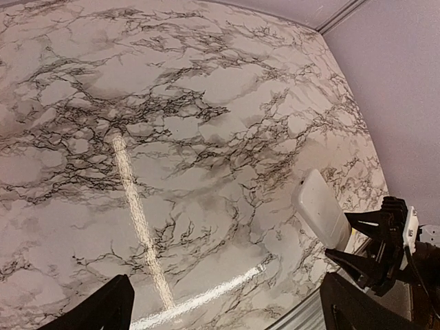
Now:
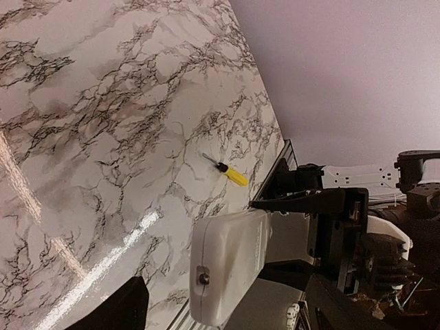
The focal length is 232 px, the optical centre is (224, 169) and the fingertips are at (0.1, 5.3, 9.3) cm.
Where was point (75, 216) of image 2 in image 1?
[216, 217]
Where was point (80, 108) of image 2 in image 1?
[233, 144]
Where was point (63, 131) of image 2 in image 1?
[219, 157]
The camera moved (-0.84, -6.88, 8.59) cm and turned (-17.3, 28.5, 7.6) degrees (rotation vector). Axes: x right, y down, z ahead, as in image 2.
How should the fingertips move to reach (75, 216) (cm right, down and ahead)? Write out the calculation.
In image 1: (216, 217)
Lens distortion: too large to triangulate
Depth by eye ≈ 21.8 cm
Right of the camera ≈ -16.5 cm
Down from the camera ≈ 5.2 cm
From the fingertips = (right, down, depth) − fingertips = (-16.5, 5.2, 21.8) − (0.1, 5.3, 9.3) = (-16.6, -0.1, 12.5) cm
If I closed now, would that point be between the fingertips? no
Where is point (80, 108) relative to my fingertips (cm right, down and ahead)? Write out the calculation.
In image 1: (233, 144)
Lens distortion: too large to triangulate
Depth by eye ≈ 23.5 cm
Right of the camera ≈ -17.2 cm
Down from the camera ≈ -7.4 cm
From the fingertips = (right, down, depth) − fingertips = (-17.2, -7.4, 23.5) − (0.1, 5.3, 9.3) = (-17.3, -12.7, 14.2) cm
If I closed now, would that point be between the fingertips? no
